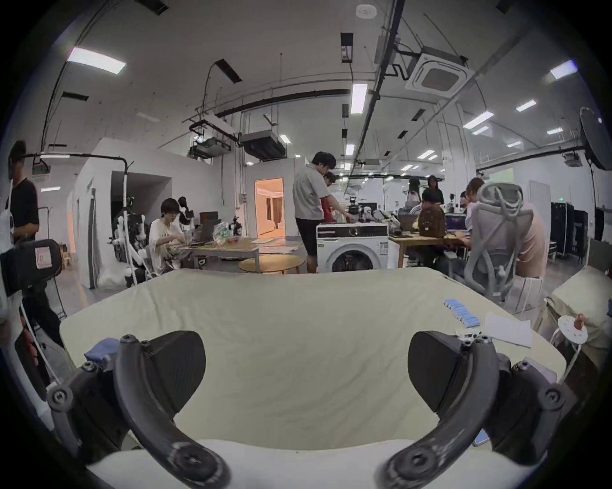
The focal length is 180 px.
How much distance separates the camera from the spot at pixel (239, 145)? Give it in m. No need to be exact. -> Its depth is about 5.32 m.
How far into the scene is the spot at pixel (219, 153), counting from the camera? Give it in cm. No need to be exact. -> About 534 cm.
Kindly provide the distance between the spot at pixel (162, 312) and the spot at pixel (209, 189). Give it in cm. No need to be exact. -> Best guess: 592 cm.
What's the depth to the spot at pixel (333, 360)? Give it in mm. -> The spot at pixel (333, 360) sits about 401 mm away.
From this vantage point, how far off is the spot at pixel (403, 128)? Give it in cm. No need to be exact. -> The depth is 623 cm.
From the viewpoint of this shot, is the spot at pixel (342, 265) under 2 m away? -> yes
